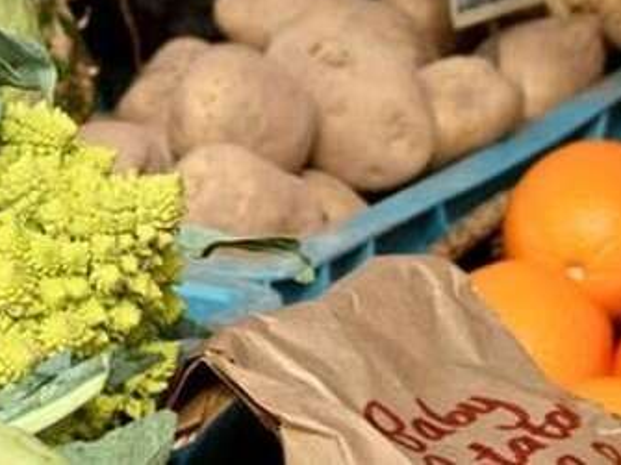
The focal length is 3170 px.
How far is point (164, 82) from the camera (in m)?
1.659
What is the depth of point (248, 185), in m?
1.538
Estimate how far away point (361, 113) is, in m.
1.615
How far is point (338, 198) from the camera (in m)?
1.586
